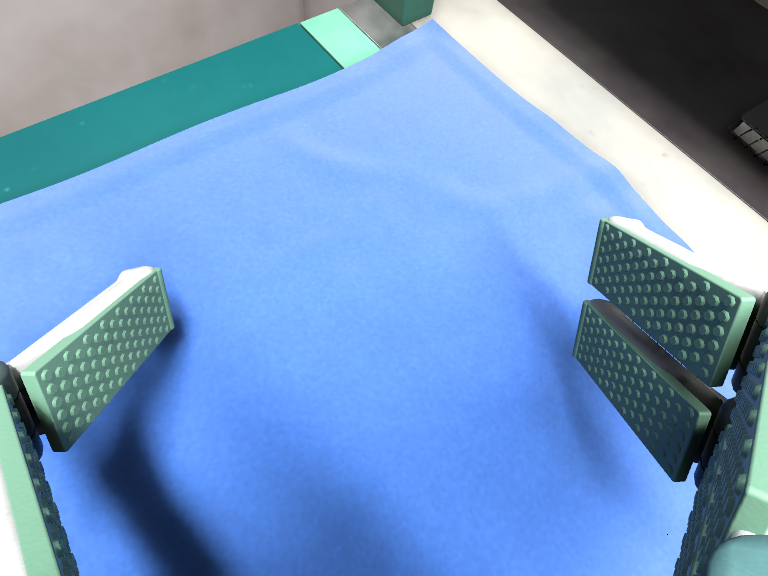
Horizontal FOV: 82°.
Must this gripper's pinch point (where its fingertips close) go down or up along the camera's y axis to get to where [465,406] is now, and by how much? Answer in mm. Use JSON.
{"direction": "down", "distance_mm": 50}

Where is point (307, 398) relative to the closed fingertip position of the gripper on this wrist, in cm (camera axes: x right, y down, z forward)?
(-3.1, 4.5, 1.6)

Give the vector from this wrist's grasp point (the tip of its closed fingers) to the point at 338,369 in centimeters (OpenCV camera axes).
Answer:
(-1.8, 3.4, 2.3)

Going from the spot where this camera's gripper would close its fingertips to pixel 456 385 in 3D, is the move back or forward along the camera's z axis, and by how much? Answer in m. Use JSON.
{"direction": "forward", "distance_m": 0.025}

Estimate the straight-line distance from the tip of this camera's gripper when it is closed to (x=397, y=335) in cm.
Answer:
3.9

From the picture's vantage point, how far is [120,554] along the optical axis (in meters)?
0.161

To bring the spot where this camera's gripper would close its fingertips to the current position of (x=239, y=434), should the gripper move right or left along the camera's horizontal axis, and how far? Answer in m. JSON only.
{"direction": "left", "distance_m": 0.057}

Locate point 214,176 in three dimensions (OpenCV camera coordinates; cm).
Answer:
(-9.0, -5.9, 23.5)

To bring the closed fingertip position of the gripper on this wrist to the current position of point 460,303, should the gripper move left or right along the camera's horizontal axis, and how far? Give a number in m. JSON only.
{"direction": "right", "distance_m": 0.040}

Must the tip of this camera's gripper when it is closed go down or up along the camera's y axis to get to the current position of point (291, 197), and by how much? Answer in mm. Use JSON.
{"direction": "up", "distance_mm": 50}

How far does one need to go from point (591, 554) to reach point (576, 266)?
13.3 cm

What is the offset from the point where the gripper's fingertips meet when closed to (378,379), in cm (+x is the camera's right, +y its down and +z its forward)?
(0.0, 3.8, 2.3)

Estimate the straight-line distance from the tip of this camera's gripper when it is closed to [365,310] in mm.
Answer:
37

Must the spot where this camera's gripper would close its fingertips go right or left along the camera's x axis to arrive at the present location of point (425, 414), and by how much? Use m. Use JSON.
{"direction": "right", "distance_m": 0.020}

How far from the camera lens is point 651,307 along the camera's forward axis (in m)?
0.137

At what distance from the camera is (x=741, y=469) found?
62 mm

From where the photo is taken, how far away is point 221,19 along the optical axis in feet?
3.294

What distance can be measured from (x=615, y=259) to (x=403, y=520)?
0.417 feet

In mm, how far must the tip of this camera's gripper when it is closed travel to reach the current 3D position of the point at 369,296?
39
